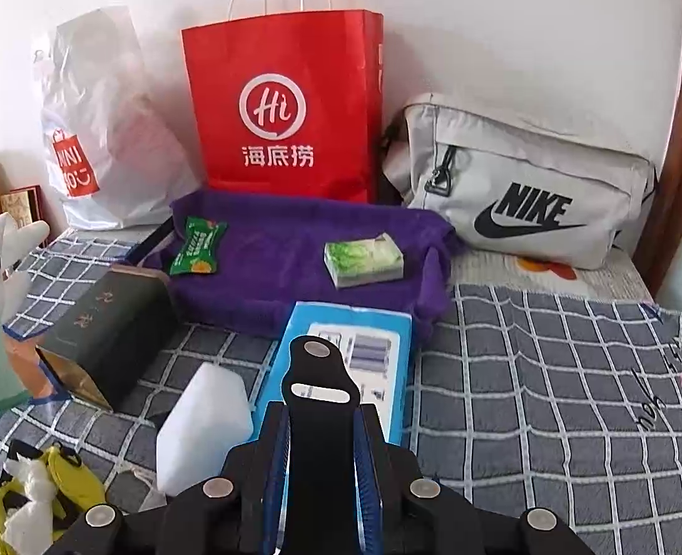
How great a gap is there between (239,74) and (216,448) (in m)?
0.408

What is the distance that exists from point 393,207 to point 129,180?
13.61 inches

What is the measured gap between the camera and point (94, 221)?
19.49 inches

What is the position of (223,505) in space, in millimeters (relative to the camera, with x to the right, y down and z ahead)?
(-24, 46, 66)

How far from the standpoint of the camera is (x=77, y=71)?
345mm

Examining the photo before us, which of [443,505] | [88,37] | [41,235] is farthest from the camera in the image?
[88,37]

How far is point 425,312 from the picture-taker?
0.981 ft

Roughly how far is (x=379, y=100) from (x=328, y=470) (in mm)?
472

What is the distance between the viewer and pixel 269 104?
42.7cm

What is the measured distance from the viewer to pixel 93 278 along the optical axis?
415mm

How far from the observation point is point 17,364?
11.72 inches

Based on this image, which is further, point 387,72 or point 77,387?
point 387,72

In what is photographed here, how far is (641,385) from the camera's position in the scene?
0.284 meters

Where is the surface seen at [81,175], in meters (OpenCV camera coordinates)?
(-0.348, -0.149, 0.425)

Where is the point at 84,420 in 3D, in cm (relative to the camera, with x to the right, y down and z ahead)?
(-21.6, 11.5, 25.6)

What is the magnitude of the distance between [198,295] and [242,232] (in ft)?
0.536

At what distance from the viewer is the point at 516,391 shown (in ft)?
0.918

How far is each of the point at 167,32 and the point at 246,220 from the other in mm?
351

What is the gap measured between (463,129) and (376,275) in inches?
7.93

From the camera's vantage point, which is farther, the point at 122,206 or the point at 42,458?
the point at 122,206

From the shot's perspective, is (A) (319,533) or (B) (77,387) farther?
(B) (77,387)

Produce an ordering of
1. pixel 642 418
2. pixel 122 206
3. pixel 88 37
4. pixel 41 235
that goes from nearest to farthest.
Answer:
1. pixel 41 235
2. pixel 642 418
3. pixel 88 37
4. pixel 122 206

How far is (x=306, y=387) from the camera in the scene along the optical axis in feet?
0.417
